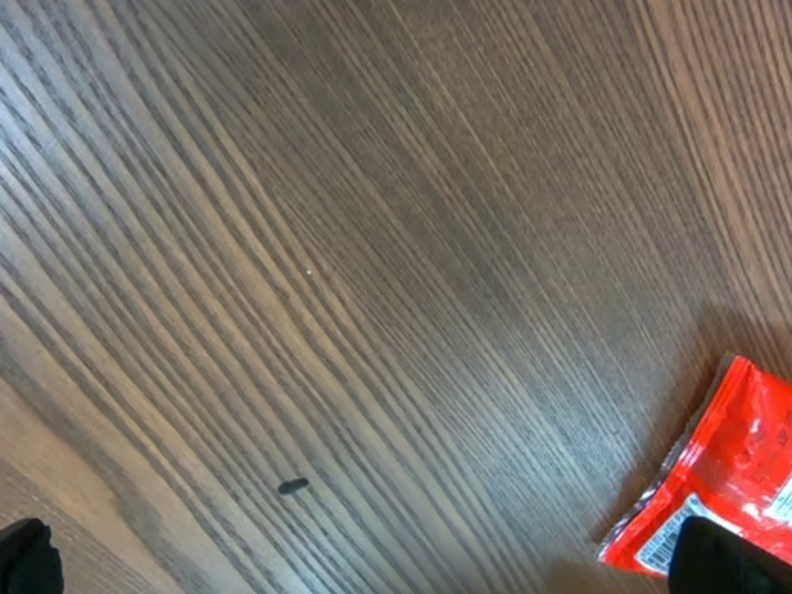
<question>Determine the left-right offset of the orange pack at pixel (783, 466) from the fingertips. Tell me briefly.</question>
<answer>Roughly 16.4 cm to the right for the orange pack at pixel (783, 466).</answer>
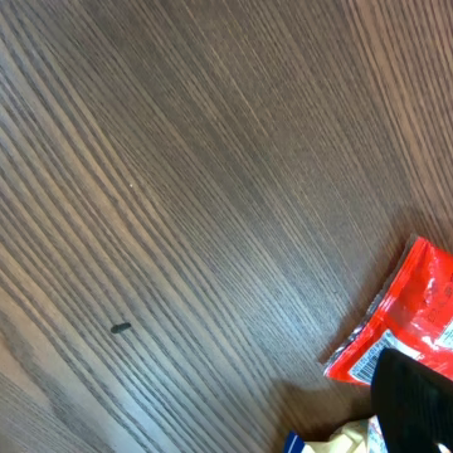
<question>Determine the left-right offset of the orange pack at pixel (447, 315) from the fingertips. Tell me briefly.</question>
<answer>Roughly 16.4 cm to the right for the orange pack at pixel (447, 315).</answer>
